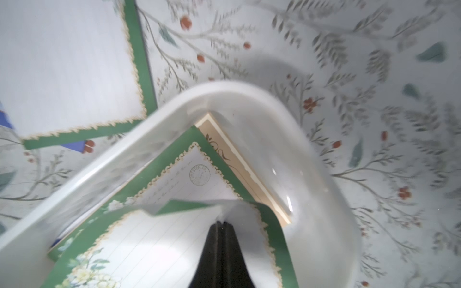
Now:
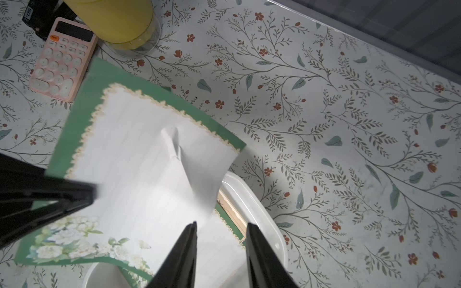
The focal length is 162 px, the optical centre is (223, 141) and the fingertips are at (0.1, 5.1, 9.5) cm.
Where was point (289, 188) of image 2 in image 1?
[342, 134]
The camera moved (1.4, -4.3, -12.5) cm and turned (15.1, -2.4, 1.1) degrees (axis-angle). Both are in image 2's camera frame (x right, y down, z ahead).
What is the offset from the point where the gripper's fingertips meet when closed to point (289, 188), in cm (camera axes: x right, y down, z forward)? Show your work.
In image 1: (342, 134)
Lens distortion: small
Corrected for the turn = (342, 134) rotated by (-15.1, 2.4, -1.1) degrees = (356, 175)
Shift in x = 356 - 289 = 67 px
Pixels from centre = 356 - 223 = 133 px
Depth = (focal length * move right - pixels from centre * move ahead) / shift = (162 * 1.4 - 133 * (-12.5)) / 67 = (226.8 - (-1662.5)) / 67 = 1889.3 / 67 = 28.2 cm
Right of the camera ≈ 11.5 cm
Down from the camera ≈ 7.6 cm
Offset = (right, down, depth) - fingertips = (11.5, 7.6, 28.2) - (0.1, 5.1, 9.5) = (11.4, 2.5, 18.7) cm
Between the fingers? no
